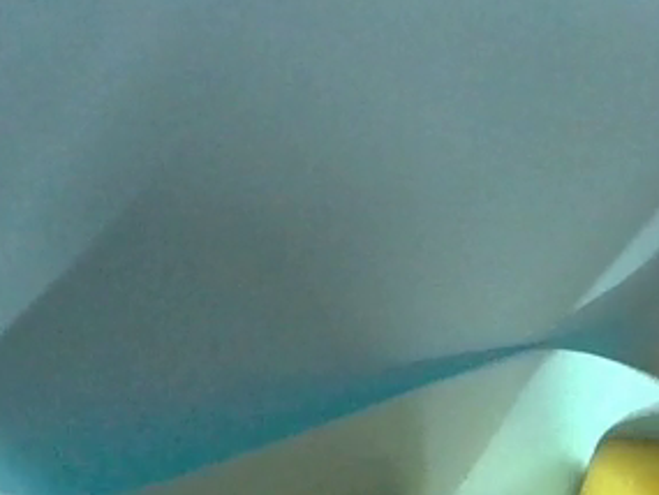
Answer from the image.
[INFO] pixel column 197, row 174 or pixel column 498, row 308 farther away: pixel column 498, row 308
[INFO] pixel column 58, row 336 depth value (cm): 6.4
[INFO] nearer the camera, pixel column 243, row 452 or pixel column 576, row 267: pixel column 243, row 452
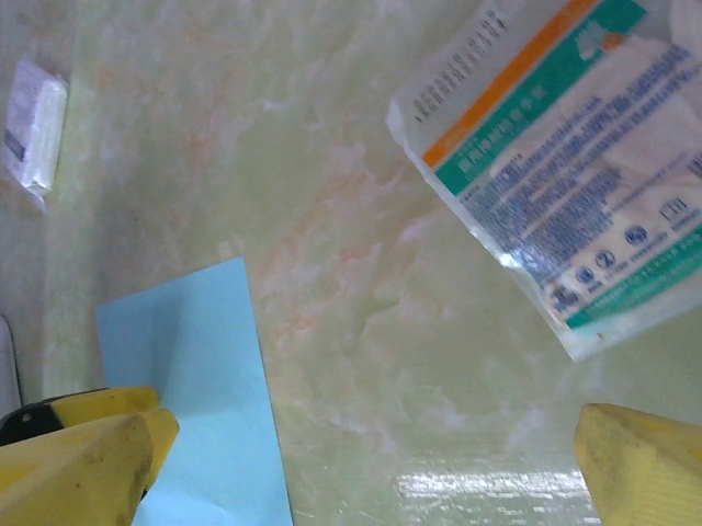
[INFO] pixel column 283, row 213 or pixel column 485, row 205 farther away: pixel column 283, row 213
[INFO] pixel column 419, row 352 depth value (cm): 18.5
[INFO] nearer the camera, pixel column 445, row 160 or pixel column 316, row 212: pixel column 445, row 160
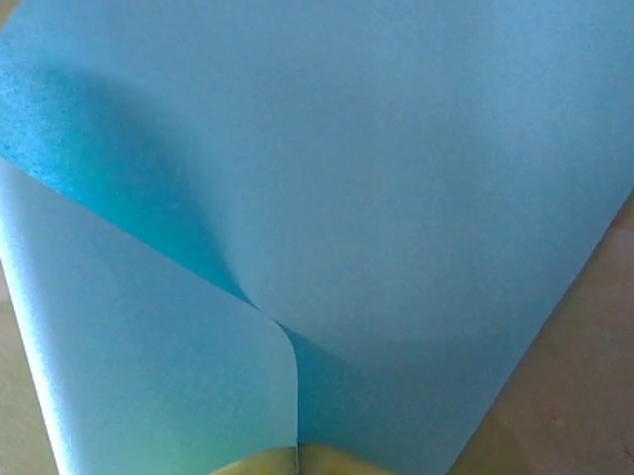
[INFO] pixel column 36, row 289 or pixel column 482, row 68 farther away: pixel column 36, row 289
[INFO] pixel column 557, row 299 depth value (cm): 8.2
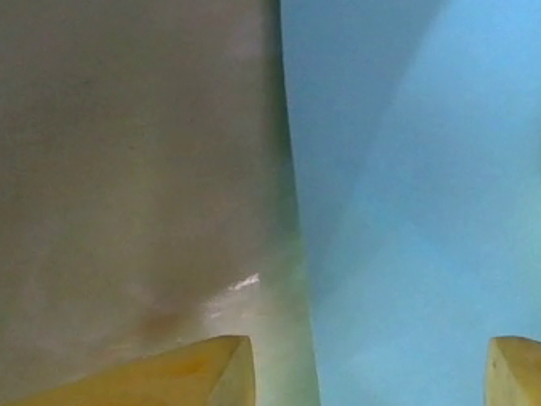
[INFO] pixel column 132, row 182 depth value (cm): 8.8
